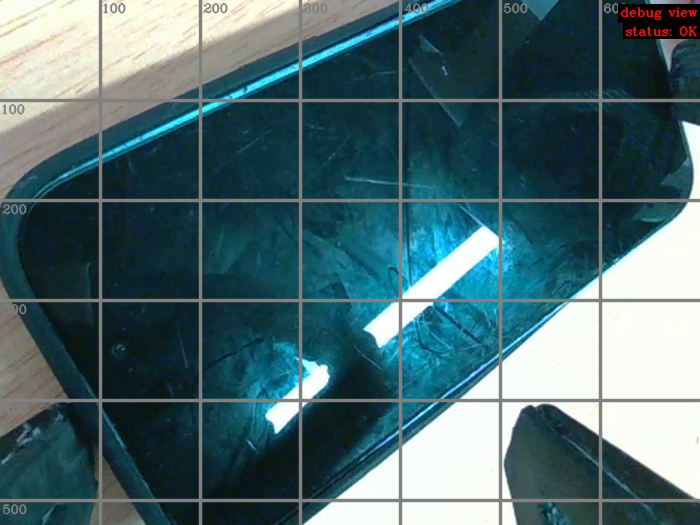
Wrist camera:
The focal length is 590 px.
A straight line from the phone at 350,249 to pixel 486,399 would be 6.0 cm long.
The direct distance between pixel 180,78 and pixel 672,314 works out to 15.9 cm.
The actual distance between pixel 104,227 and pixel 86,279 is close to 0.9 cm.
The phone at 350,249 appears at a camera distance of 11.2 cm.
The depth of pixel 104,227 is 8.9 cm.
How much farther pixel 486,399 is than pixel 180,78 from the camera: 4.4 cm.
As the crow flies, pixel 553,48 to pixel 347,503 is 11.0 cm.
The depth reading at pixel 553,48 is 13.3 cm.
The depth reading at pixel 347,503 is 12.9 cm.
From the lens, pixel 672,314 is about 18.5 cm away.
